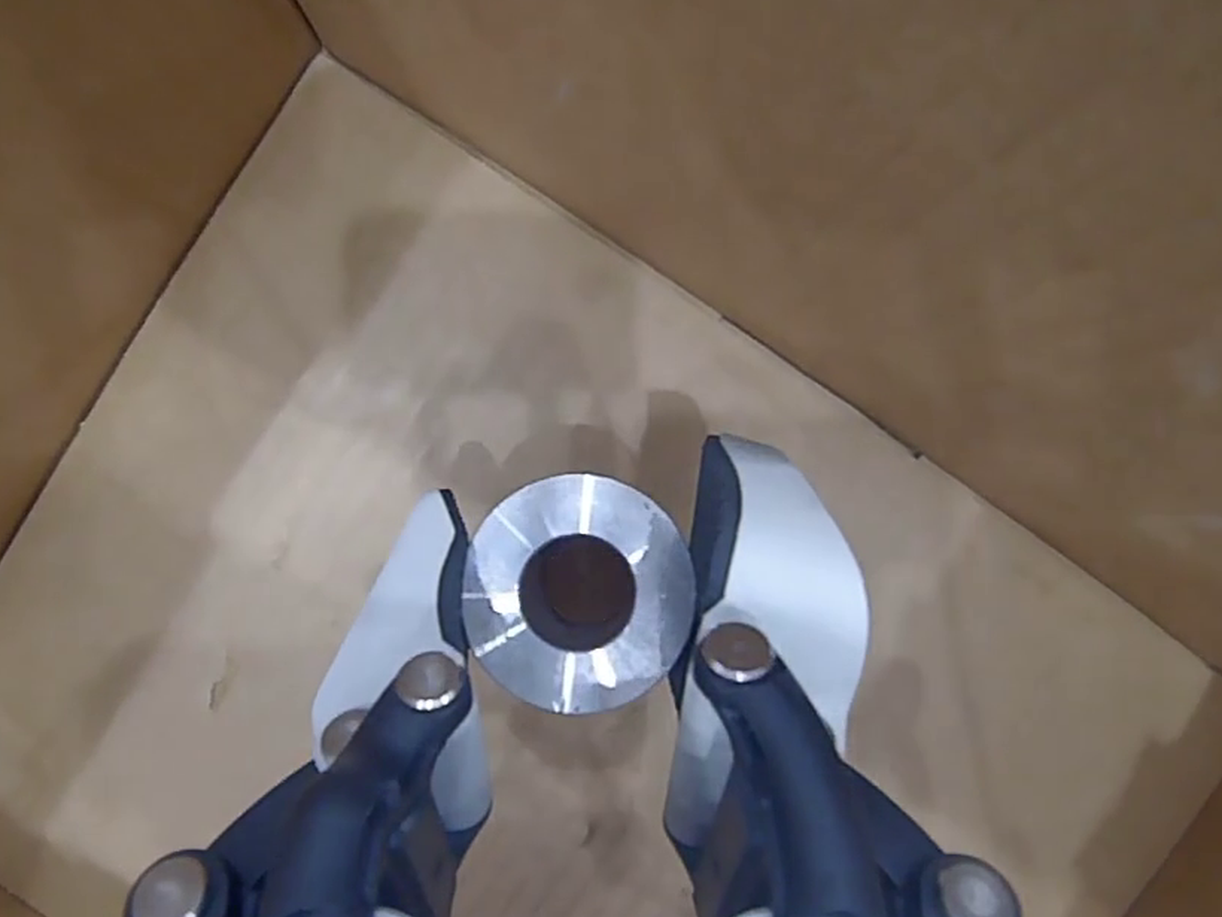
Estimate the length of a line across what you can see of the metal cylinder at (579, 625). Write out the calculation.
Real size ≈ 3.5 cm
Edge pixels: (579, 474), (579, 713)
Size in pixels = 713 − 474 = 239 px
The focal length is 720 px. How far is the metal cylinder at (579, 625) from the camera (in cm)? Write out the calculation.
Depth = focal length × real size / size in pixels = 720 × 3.5 / 239 = 10.5 cm
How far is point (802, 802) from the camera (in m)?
0.07
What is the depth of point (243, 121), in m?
0.16
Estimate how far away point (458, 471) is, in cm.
17.3
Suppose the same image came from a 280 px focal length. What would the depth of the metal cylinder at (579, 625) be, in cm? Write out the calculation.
Depth = focal length × real size / size in pixels = 280 × 3.5 / 239 = 4.1 cm
